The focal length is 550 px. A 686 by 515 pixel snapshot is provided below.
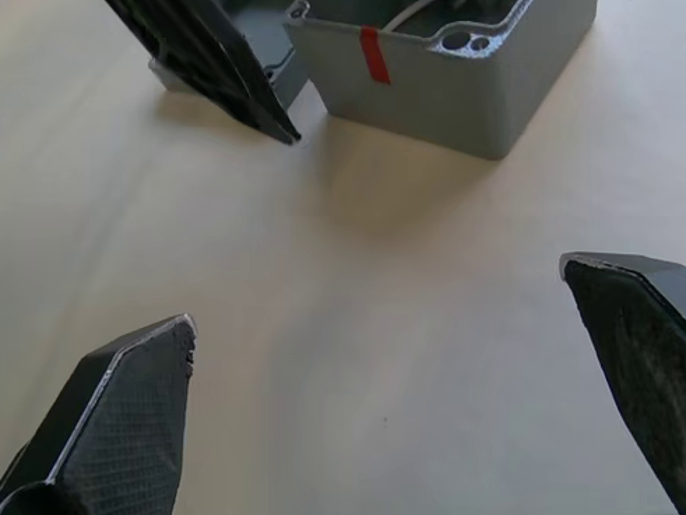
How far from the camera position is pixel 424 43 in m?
0.160

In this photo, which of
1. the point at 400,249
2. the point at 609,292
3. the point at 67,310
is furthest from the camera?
the point at 67,310

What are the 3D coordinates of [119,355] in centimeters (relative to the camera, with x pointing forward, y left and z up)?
(7.8, 3.2, -1.4)

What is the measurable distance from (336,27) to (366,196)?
0.057 metres

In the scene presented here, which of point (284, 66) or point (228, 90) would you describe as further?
point (284, 66)

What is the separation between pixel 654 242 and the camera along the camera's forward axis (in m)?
0.152

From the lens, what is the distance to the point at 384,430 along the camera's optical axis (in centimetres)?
15.0

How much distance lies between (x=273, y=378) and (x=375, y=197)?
0.073 m

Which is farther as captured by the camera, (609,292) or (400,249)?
(400,249)

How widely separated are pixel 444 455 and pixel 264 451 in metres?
0.054

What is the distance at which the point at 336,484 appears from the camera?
0.484 ft

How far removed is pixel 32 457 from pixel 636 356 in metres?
0.081

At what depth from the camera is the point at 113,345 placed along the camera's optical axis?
8.3 cm

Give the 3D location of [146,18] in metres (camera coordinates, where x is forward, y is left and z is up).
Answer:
(0.179, 0.064, 0.078)

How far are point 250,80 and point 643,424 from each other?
148 mm

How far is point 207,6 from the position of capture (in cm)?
16.4

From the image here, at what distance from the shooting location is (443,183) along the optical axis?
0.190 m

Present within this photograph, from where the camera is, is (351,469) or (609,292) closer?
(609,292)

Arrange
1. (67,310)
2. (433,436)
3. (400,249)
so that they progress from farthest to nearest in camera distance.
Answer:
(67,310) → (400,249) → (433,436)

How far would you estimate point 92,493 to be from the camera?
0.063 m

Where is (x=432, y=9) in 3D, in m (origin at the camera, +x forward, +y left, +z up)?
(0.225, -0.036, 0.101)

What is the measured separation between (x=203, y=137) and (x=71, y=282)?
0.086 metres

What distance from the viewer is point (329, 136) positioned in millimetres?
222
